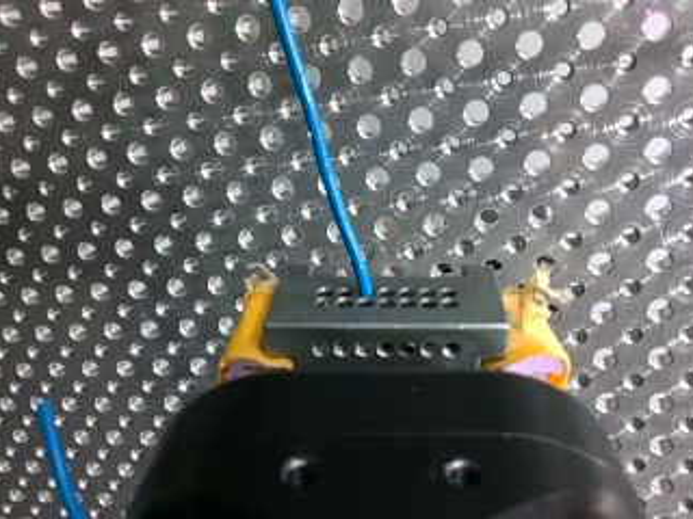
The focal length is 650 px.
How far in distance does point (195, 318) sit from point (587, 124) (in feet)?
0.613

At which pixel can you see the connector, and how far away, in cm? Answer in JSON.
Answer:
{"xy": [382, 316], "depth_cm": 11.2}

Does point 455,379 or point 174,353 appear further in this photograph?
point 174,353

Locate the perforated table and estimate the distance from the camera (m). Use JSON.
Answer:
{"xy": [683, 163], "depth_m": 0.218}

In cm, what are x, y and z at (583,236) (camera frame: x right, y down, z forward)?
(8.8, -0.8, 23.6)

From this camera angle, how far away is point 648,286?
0.772ft

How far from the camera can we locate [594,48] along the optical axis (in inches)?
8.44

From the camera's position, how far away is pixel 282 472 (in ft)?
0.237

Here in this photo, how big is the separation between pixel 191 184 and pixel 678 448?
0.743ft

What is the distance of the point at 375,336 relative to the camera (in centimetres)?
11.1

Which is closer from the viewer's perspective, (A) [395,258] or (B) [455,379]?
(B) [455,379]

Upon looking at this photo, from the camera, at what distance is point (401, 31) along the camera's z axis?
0.232 meters

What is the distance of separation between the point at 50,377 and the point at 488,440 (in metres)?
0.316

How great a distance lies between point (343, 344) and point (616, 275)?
0.161 meters

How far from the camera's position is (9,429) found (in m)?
0.364

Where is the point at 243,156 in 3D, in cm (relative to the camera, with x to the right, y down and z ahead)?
(-4.1, -4.1, 26.6)

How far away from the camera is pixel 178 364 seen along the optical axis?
314 millimetres

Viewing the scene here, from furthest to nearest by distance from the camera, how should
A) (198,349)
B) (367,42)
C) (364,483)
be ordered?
1. (198,349)
2. (367,42)
3. (364,483)

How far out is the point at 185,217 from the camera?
0.287 m
